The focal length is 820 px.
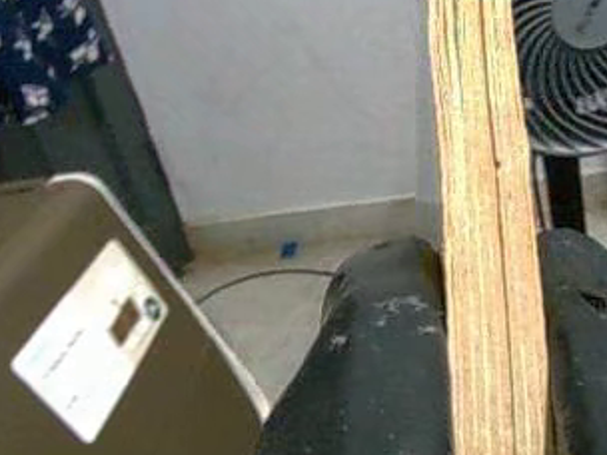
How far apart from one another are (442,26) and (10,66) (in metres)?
1.032

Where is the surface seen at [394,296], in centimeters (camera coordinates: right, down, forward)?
(0.9, 0.6, 7.6)

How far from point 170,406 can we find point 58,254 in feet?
0.308

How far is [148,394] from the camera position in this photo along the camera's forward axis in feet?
1.353

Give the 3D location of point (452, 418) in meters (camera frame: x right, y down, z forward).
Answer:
(0.012, 0.015, 0.064)

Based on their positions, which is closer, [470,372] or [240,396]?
[470,372]

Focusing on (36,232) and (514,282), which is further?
(36,232)

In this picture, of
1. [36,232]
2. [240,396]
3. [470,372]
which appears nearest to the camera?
[470,372]

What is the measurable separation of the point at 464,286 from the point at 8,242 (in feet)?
1.150

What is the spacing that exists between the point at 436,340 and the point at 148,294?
1.246 ft

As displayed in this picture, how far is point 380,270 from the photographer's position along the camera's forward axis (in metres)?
0.082

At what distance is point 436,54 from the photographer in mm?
96

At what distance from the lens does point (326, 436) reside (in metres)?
0.062

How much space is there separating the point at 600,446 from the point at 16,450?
0.320 m

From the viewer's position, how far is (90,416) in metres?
0.377

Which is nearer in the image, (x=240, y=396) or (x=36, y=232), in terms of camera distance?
(x=36, y=232)

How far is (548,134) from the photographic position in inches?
26.84

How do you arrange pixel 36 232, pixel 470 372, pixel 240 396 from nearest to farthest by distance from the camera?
pixel 470 372 < pixel 36 232 < pixel 240 396

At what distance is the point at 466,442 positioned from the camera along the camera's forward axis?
2.59 inches

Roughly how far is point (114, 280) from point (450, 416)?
0.373 m

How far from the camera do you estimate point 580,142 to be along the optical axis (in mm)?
682

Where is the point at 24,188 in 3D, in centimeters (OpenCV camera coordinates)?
(-14.1, -2.0, 44.4)

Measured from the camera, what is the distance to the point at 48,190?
0.433 m
